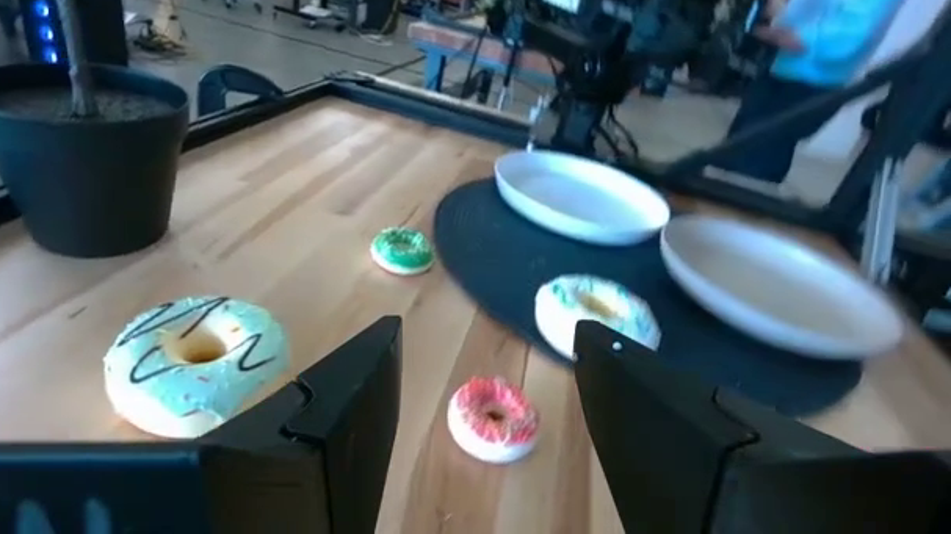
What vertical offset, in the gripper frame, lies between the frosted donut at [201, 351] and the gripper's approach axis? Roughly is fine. Jog 77 mm down.
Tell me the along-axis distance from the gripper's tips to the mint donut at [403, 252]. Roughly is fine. Still 270 mm.
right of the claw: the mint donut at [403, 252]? No
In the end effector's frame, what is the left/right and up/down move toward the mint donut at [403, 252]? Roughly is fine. The gripper should go 49 mm left and 74 mm down.
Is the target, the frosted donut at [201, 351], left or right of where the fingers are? left
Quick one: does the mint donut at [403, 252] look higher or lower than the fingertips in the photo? In the photo, the mint donut at [403, 252] appears higher than the fingertips.
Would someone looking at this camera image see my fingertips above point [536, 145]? No.
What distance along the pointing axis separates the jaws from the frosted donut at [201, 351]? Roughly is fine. 127 mm.
